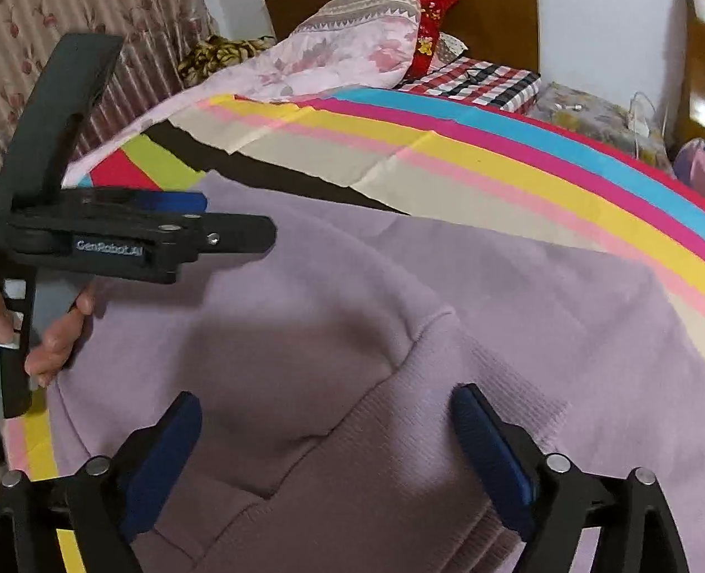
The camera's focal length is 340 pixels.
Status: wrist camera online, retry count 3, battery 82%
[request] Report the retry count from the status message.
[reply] 3
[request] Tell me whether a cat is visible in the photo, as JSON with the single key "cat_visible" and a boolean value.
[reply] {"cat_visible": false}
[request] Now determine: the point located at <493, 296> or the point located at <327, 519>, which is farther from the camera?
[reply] the point located at <493, 296>
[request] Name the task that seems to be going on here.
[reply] Arranging or folding a garment
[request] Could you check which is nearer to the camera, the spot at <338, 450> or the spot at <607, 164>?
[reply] the spot at <338, 450>
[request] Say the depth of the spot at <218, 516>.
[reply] 3.7 in
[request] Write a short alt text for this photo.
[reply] Grippers over a garment on a bed
